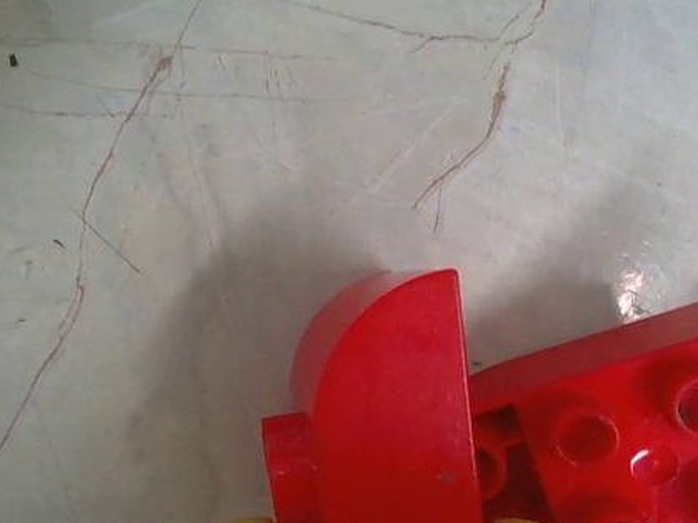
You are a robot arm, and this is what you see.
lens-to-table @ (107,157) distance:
10.0 cm
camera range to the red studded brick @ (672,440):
8.9 cm
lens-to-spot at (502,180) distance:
11.1 cm
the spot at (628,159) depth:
11.5 cm
